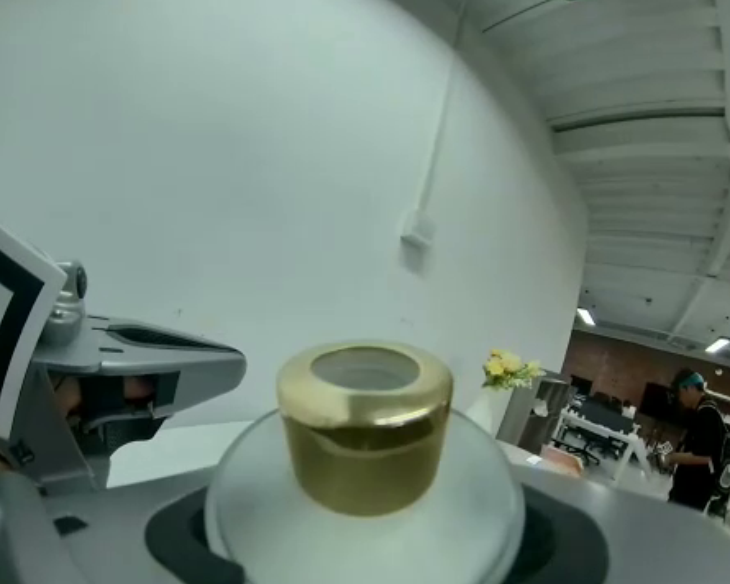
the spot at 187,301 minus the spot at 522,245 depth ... -62 centimetres
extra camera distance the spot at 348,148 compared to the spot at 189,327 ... 15 centimetres
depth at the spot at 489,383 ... 64 centimetres
